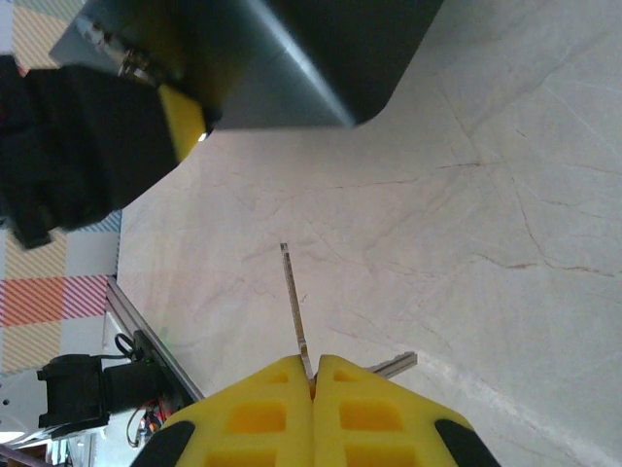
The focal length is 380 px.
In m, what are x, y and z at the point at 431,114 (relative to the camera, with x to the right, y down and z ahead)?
(0.069, -0.067, 0.211)

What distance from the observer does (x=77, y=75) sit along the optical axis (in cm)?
14.9

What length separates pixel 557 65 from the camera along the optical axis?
6.48 inches

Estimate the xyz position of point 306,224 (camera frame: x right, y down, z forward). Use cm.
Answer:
(0.0, -0.8, 29.1)

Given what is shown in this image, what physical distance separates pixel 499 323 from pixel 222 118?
17.1 centimetres

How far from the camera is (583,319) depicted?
15.6 cm

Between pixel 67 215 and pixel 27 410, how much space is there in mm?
376

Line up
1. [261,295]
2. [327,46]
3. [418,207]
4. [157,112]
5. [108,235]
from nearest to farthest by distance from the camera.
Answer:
1. [327,46]
2. [157,112]
3. [418,207]
4. [261,295]
5. [108,235]

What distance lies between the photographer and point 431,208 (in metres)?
0.21

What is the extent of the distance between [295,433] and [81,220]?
0.435 feet

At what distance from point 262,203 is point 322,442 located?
28.9cm

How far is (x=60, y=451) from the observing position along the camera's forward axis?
1099mm

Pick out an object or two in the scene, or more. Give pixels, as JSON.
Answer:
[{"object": "key", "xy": [294, 302]}]

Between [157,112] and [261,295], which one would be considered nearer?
[157,112]

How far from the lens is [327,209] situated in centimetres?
27.4

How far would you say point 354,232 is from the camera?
0.26 m

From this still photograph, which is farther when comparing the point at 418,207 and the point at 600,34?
the point at 418,207

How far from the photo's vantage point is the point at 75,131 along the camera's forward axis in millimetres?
152
